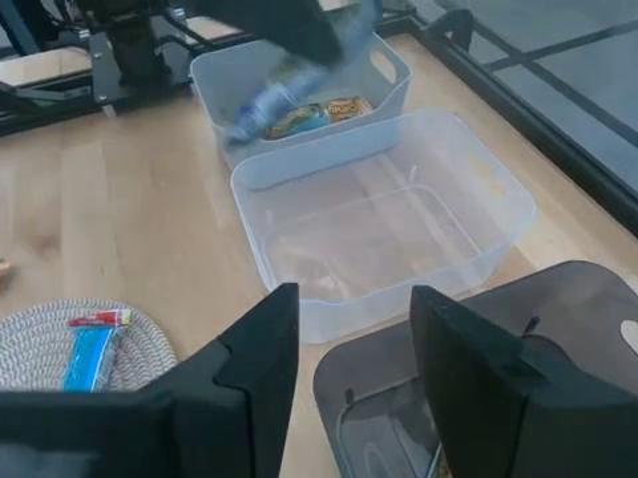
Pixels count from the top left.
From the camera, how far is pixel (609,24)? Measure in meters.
2.38

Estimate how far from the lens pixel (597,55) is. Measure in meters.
2.21

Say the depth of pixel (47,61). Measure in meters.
0.60

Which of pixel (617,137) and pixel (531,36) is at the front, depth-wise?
pixel (617,137)

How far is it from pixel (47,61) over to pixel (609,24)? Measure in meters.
2.83

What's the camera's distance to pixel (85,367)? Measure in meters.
0.29

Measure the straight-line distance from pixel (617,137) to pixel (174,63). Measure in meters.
2.00

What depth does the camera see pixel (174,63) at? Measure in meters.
0.54

